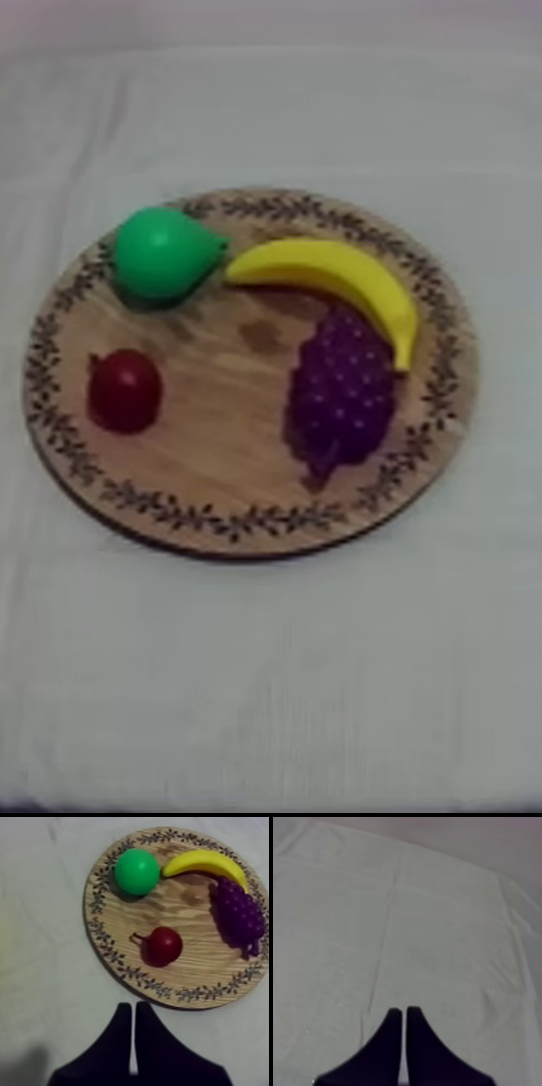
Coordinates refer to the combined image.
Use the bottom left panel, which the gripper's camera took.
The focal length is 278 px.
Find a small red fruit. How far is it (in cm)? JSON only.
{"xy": [164, 946], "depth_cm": 35.6}
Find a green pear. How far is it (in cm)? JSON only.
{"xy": [136, 871], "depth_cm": 37.2}
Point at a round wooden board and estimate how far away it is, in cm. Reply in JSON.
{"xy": [194, 971], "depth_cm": 39.2}
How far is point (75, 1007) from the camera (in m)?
0.358
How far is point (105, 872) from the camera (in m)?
0.421
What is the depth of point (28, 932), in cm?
38.1
